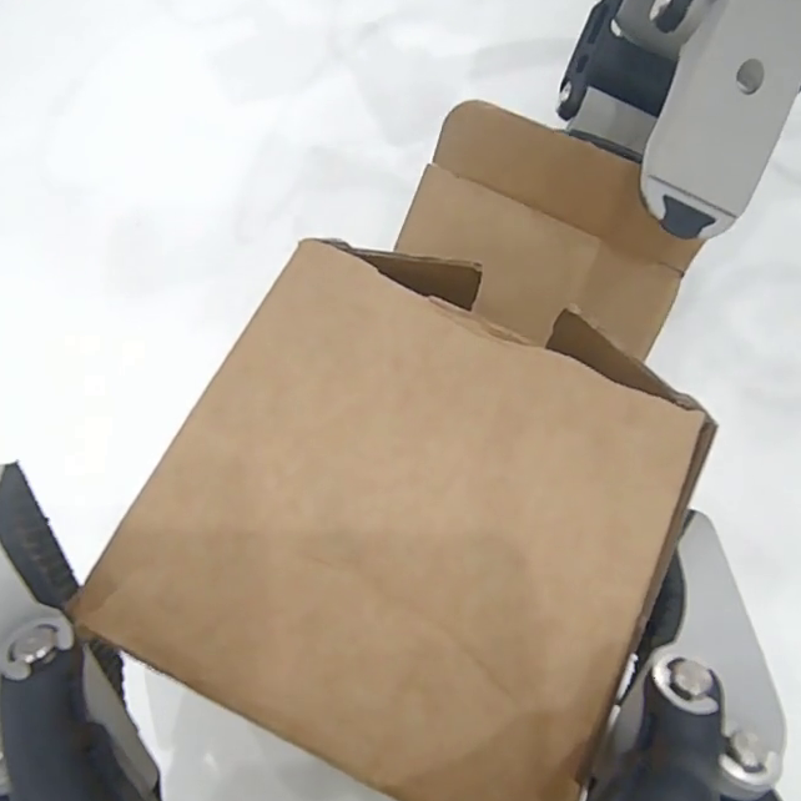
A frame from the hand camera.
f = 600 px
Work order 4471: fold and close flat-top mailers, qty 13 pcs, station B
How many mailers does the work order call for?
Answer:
The work order calls for 13 pcs.
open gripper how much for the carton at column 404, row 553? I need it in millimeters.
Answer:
80 mm
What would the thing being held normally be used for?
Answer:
It's normally used for packing and storing or shipping items.
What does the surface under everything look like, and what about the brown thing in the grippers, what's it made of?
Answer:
The brown item looks like it's made of cardboard, over a whitish surface.
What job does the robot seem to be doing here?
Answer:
Opening or closing a box
